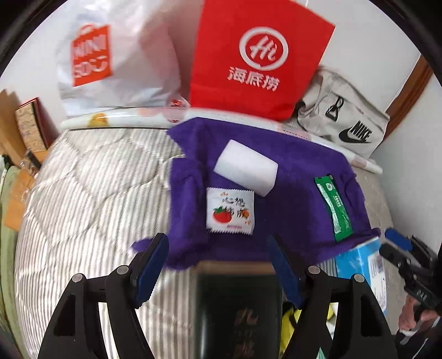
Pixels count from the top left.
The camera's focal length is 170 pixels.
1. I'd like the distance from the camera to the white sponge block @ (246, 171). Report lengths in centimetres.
About 21.8cm.
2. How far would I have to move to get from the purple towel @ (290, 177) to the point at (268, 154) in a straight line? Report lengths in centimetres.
Approximately 5.4cm.
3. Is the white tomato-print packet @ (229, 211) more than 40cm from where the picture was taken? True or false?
False.
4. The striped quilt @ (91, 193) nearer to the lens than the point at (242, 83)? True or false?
True.
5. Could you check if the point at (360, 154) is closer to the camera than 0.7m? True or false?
True.
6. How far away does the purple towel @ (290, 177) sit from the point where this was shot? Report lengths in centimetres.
The depth is 27.2cm.
